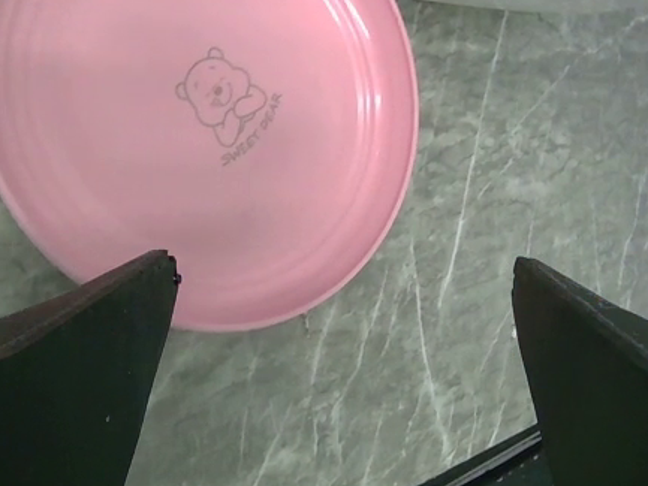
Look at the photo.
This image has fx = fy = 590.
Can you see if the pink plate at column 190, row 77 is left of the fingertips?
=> Yes
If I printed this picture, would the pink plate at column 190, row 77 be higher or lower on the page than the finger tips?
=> Higher
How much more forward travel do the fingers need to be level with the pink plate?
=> About 123 mm
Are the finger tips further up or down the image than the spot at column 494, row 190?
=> Down
